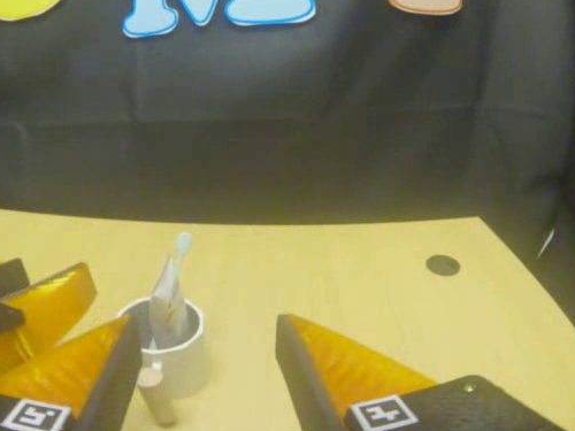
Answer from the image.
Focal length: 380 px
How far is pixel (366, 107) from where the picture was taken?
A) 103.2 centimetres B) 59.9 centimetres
B
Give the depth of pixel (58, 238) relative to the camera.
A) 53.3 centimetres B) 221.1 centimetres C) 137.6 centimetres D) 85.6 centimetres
A
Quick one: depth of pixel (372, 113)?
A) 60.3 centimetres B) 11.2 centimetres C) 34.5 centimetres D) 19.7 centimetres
A
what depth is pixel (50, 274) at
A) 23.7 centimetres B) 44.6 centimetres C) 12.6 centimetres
B
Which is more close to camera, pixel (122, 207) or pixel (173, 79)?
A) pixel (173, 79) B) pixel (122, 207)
A
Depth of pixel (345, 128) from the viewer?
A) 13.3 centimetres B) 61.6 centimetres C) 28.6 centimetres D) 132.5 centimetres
B
